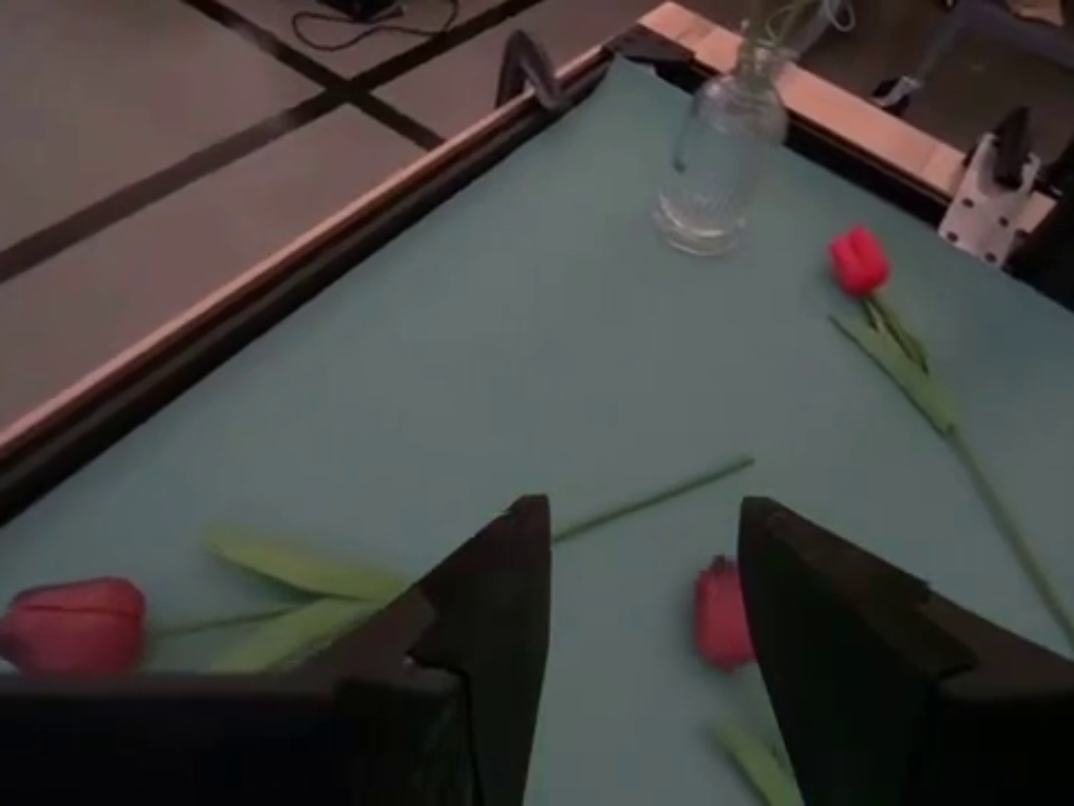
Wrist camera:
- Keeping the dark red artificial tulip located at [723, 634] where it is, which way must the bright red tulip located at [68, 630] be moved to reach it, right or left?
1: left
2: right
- 2
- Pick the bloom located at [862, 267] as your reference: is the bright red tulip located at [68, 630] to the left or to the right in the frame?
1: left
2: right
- 1
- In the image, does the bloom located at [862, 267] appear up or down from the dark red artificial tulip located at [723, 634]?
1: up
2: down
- 1
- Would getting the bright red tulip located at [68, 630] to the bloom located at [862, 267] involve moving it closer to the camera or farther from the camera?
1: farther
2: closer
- 1
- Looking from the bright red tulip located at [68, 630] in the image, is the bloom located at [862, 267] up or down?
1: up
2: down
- 1
